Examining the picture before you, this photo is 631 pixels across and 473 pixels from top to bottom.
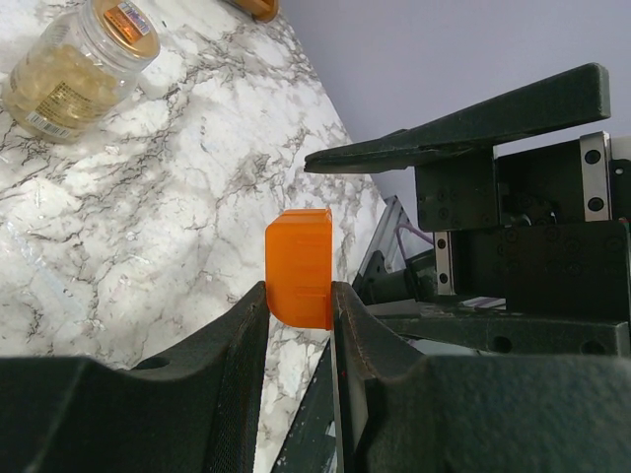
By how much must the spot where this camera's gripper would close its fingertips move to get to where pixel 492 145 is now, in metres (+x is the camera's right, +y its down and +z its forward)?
(0.083, -0.061, 0.019)

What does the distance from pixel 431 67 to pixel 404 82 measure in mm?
50

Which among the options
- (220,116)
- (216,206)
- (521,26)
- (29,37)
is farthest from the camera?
(521,26)

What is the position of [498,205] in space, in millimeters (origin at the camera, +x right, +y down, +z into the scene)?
(87, -18, 188)

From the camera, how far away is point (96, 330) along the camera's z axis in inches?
9.18

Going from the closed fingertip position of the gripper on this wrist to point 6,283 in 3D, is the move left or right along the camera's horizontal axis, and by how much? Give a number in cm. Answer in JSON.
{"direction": "left", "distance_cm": 15.9}

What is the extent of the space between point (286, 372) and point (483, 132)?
11.14 inches

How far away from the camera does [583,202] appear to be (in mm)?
169

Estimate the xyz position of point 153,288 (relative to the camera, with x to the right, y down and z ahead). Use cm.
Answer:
(-11.9, 3.3, 27.6)

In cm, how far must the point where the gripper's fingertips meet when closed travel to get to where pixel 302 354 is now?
26.3

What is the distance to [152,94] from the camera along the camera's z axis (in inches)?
13.30

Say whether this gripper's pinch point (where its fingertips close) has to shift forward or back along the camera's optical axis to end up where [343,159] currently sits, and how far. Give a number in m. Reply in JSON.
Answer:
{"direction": "forward", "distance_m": 0.021}

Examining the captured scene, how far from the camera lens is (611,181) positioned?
158 millimetres

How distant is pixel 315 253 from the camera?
0.426 ft

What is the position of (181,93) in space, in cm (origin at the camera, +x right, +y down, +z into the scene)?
(-13.2, -14.3, 37.1)

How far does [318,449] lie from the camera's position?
0.367 m

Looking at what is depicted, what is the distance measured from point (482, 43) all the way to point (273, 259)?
0.654 metres

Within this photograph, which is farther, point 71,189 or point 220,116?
point 220,116

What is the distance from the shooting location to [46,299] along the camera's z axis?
216mm

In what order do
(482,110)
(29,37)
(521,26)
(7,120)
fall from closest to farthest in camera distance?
(482,110) → (7,120) → (29,37) → (521,26)

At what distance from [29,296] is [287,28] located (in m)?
0.598

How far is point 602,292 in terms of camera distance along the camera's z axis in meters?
0.153

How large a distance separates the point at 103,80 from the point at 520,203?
0.233 m

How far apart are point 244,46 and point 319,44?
242 millimetres

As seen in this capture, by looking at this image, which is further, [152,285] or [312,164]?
[152,285]

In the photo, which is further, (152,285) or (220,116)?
(220,116)

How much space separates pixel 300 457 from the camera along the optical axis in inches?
13.48
